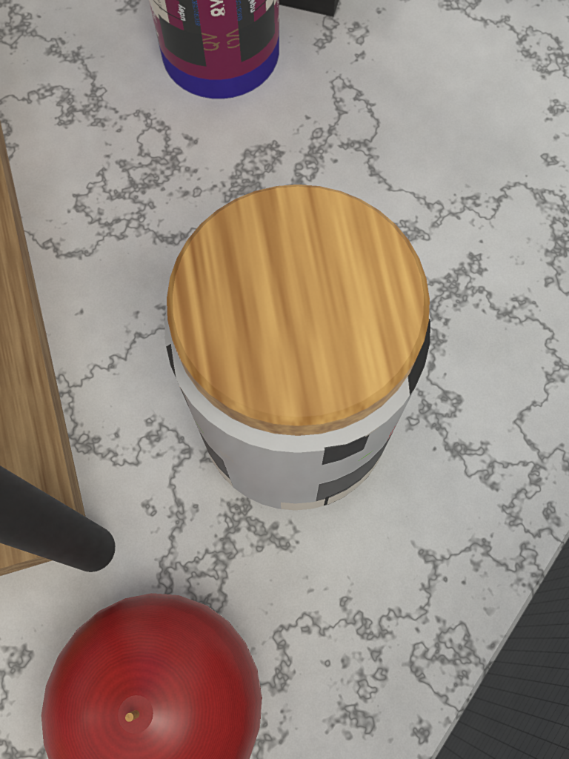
**Question:** Could you estimate how far pixel (334, 52) is from the camera? [millimetres]
**Answer:** 418

**Question:** How much distance separates the camera from the jar seen at (297, 340)? [millimetres]
**Answer:** 221

**Question:** Estimate depth: pixel (204, 714). [millimetres]
**Answer:** 252

**Question:** So how far away from us is pixel (403, 159) in this picture? [millimetres]
**Answer:** 397

